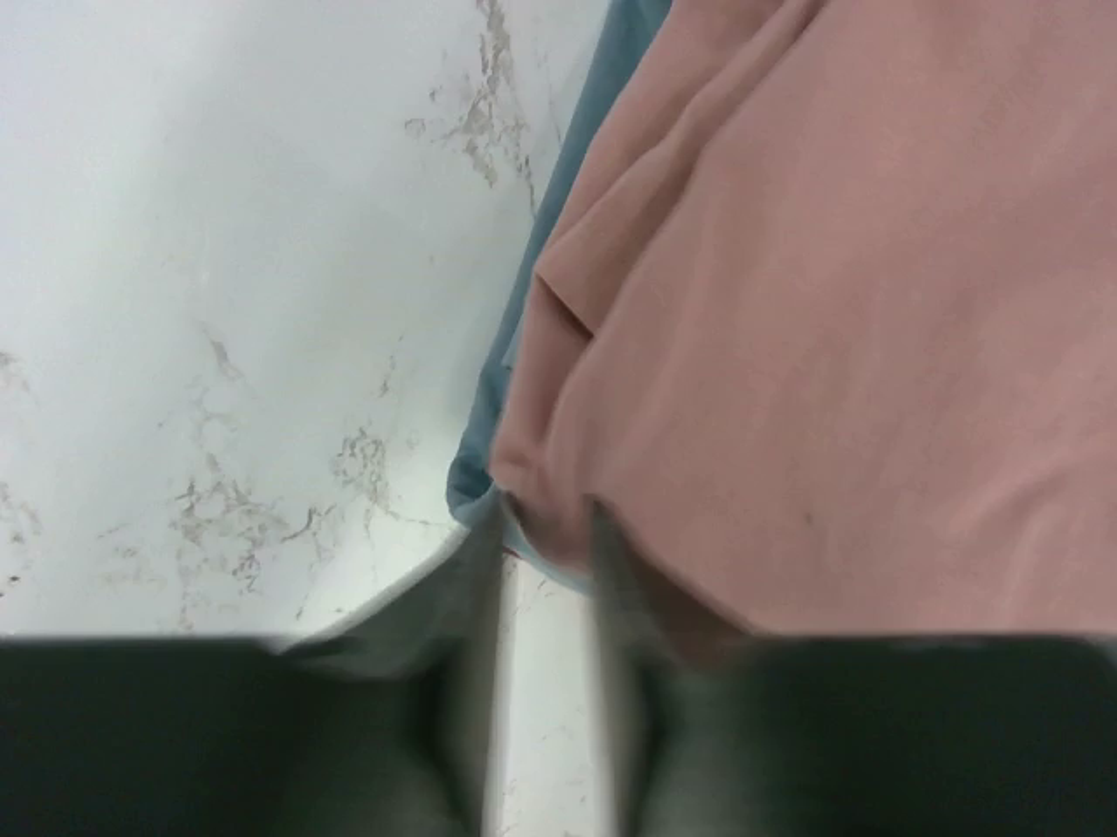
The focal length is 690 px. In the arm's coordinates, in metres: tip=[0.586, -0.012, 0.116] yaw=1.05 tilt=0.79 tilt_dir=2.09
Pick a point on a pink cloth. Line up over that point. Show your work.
Pink cloth: pixel (821, 344)
Going straight down, the gripper lands at: (532, 505)
Error right in the image ≈ 0.079 m
Error up in the image ≈ 0.033 m
Image right, in the arm's axes = (cos(yaw), sin(yaw)) = (cos(1.05), sin(1.05)) = (0.498, 0.867)
Image up, in the arm's axes = (-sin(yaw), cos(yaw)) = (-0.867, 0.498)
Move = error right × image right + error up × image up = 0.079 × (0.498, 0.867) + 0.033 × (-0.867, 0.498) = (0.011, 0.085) m
New position = tip + move = (0.586, -0.012) + (0.011, 0.085) = (0.597, 0.073) m
Length of the move = √(0.011² + 0.085²) = 0.086 m
Already lined up (within 0.02 m)? 0.086 ≥ 0.02, so no
